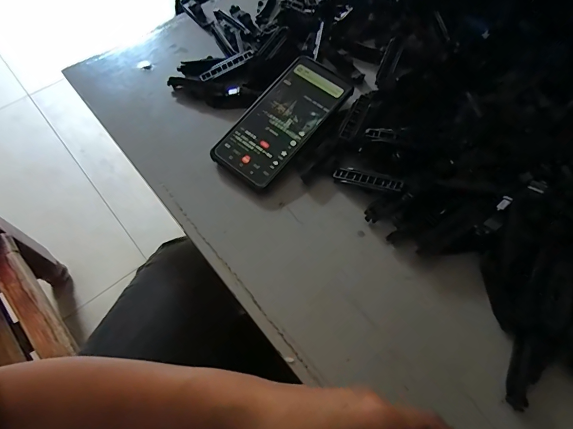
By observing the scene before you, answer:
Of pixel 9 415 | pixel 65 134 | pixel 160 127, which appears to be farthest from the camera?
pixel 65 134

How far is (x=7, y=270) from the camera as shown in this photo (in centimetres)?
64.7

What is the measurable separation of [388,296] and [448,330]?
0.06 meters

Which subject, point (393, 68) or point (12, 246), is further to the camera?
point (12, 246)

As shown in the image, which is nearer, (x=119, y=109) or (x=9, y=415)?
(x=9, y=415)

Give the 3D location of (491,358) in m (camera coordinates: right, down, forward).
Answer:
(0.173, 0.121, 0.317)

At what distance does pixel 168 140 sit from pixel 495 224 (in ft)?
1.17

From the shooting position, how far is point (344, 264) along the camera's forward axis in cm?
36.5

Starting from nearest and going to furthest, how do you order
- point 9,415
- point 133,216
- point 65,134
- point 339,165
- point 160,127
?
1. point 9,415
2. point 339,165
3. point 160,127
4. point 133,216
5. point 65,134

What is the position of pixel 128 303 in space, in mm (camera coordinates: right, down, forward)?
(-199, 113, 473)

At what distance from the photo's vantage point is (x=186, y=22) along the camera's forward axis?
0.54 metres

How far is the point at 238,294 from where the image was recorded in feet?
1.16

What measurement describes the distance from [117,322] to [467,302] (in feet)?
1.28

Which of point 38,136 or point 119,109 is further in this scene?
point 38,136

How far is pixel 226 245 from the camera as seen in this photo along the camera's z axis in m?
0.38

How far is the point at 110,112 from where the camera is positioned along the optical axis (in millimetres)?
472

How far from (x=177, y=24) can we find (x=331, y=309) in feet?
1.54

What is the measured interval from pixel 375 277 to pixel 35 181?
4.017ft

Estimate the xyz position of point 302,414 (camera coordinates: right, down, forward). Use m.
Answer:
(0.010, 0.119, 0.223)

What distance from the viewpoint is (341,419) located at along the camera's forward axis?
0.725ft

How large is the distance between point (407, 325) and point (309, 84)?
0.28 meters

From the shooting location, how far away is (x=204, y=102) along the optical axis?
47.0 cm

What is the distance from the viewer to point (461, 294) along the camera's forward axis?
343 mm
